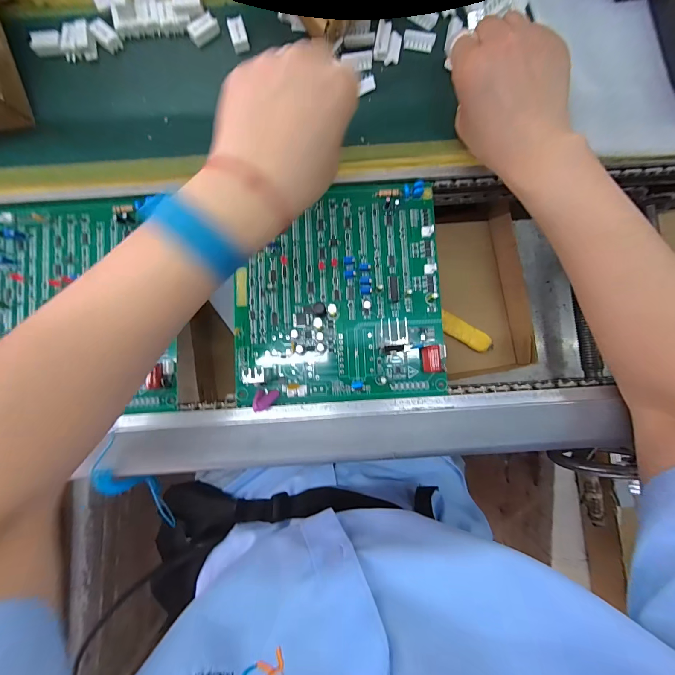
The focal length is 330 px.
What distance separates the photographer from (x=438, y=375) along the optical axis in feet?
0.915

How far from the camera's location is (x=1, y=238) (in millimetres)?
287

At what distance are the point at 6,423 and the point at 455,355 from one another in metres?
0.388

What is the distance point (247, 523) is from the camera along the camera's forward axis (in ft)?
1.176

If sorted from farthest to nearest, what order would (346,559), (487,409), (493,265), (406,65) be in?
(493,265) → (406,65) → (487,409) → (346,559)

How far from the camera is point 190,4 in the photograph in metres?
0.289

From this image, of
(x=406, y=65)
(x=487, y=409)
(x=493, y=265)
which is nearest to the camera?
(x=487, y=409)

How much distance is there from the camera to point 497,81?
22.3cm

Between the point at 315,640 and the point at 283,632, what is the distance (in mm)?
21

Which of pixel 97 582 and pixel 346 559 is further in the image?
pixel 97 582

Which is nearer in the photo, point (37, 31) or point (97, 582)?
point (37, 31)

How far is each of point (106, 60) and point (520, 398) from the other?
18.77 inches

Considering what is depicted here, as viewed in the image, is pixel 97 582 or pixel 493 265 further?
pixel 97 582

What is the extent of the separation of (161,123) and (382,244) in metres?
0.224

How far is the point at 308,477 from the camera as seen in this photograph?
372 mm

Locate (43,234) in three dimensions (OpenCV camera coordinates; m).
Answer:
(-0.260, -0.092, 0.291)

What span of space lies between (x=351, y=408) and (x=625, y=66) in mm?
381

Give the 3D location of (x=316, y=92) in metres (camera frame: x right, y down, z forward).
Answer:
(-0.010, -0.123, 0.166)

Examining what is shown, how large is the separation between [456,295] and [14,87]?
46.7cm

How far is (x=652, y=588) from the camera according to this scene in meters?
0.181

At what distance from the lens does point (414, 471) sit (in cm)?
40.5

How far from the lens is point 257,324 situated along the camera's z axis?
282 mm

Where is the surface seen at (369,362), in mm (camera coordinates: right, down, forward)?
(27, 22, 279)
